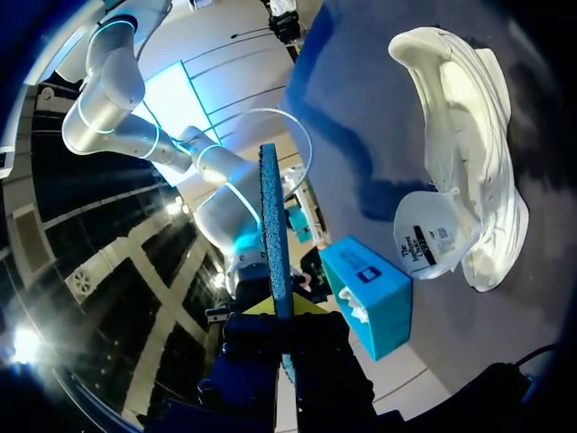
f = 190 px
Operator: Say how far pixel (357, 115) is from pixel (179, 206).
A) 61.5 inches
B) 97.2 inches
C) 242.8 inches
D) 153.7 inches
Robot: C
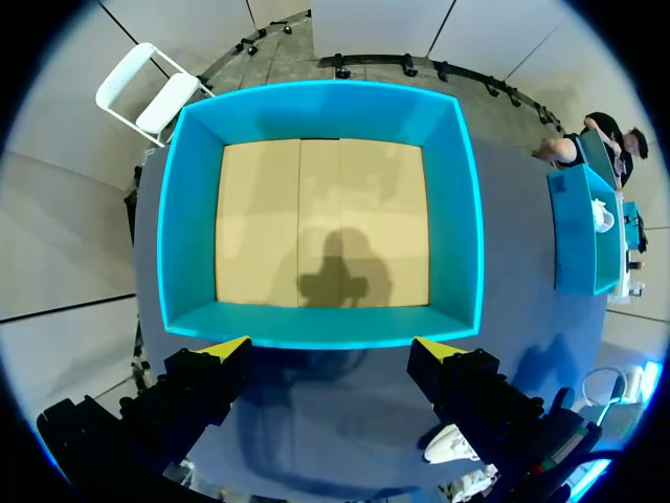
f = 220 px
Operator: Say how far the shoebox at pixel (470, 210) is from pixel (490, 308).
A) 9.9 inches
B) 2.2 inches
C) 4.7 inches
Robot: A
